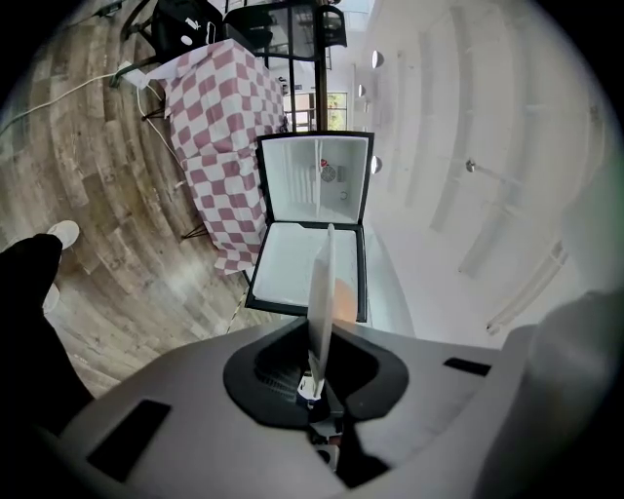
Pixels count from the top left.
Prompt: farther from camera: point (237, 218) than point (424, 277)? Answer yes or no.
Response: no

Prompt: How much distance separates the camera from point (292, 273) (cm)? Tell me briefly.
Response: Point (292, 273) sits about 57.2 centimeters away.

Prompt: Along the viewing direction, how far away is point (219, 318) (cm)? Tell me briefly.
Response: Looks like 137.6 centimeters.

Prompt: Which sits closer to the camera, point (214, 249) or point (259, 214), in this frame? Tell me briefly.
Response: point (259, 214)

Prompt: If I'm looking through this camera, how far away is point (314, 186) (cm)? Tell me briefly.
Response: The camera is 80.6 centimeters from point (314, 186).

